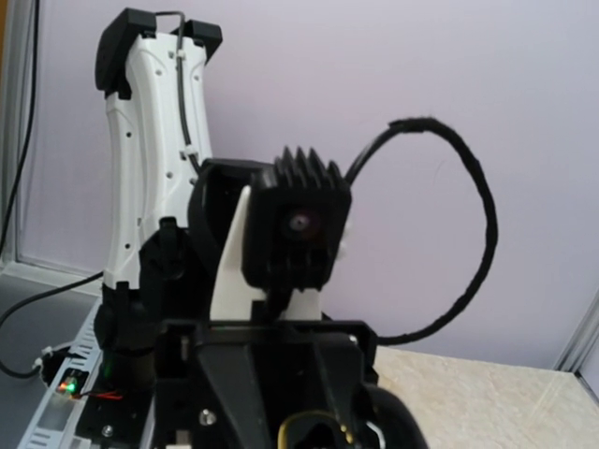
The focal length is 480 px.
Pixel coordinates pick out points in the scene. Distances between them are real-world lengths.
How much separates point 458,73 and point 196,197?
512mm

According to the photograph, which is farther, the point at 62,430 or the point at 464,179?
the point at 464,179

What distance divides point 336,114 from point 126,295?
37.0 cm

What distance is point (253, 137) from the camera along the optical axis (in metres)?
0.65

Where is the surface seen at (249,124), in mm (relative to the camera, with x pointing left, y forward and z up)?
(62, 646, 137)

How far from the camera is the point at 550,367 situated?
86.4 cm

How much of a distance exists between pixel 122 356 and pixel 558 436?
621mm

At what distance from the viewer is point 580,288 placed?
790 mm

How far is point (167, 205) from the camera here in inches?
13.35

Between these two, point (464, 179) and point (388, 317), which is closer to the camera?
point (464, 179)

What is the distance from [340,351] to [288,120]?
49.9cm

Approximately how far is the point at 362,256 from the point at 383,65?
0.953ft

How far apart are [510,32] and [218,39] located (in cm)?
42.9

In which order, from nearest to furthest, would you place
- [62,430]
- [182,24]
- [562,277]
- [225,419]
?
[225,419], [182,24], [62,430], [562,277]

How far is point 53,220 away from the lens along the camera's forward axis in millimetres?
687

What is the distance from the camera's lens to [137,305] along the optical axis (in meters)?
0.45

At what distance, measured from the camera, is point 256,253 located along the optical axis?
6.73 inches

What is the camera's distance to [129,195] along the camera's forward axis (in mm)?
446

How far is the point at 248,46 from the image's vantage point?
0.60 meters

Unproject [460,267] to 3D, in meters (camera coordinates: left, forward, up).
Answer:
(-0.272, 0.755, -0.069)

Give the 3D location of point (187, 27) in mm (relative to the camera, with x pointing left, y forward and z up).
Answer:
(95, 399, 175)

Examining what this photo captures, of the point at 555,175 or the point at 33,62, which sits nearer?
the point at 33,62

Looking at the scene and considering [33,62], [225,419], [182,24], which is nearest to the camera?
[225,419]
